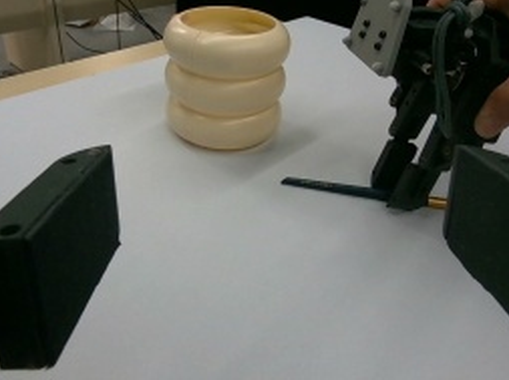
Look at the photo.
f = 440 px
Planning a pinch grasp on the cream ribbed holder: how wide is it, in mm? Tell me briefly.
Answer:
Around 96 millimeters across.
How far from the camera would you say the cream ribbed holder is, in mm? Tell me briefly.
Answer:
Approximately 318 millimeters.
